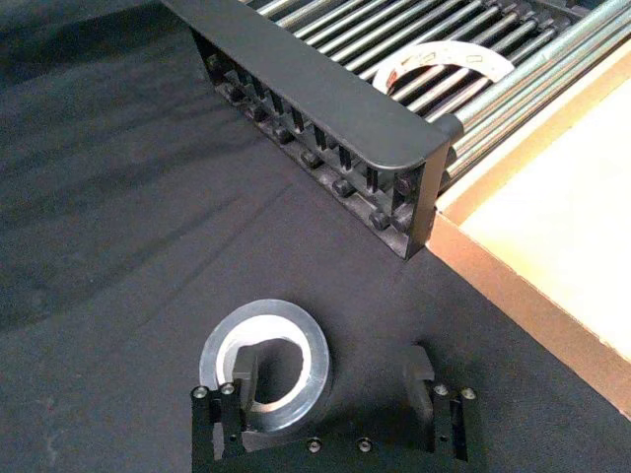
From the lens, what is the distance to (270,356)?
196 mm

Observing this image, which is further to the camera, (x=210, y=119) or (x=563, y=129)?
(x=210, y=119)

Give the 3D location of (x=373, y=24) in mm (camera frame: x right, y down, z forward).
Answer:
(44, -174, 308)

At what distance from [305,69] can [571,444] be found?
19.6 cm

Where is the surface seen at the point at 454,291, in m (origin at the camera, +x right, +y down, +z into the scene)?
(0.070, 0.025, 0.200)

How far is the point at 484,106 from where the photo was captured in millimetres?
160

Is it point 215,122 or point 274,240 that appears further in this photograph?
point 215,122

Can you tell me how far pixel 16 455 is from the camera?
191 mm

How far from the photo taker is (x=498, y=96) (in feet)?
0.530

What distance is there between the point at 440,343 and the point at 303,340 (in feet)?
0.220

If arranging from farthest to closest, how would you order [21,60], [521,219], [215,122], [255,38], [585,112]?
[21,60] → [215,122] → [585,112] → [521,219] → [255,38]

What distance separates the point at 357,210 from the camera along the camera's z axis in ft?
0.750

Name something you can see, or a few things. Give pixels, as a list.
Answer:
- dull grey-silver tape roll (264, 364)

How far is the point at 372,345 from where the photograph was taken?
0.192m

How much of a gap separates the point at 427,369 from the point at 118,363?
160 millimetres

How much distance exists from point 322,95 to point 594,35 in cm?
13.5

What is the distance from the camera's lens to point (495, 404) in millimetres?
171

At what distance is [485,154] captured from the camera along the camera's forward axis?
192 millimetres
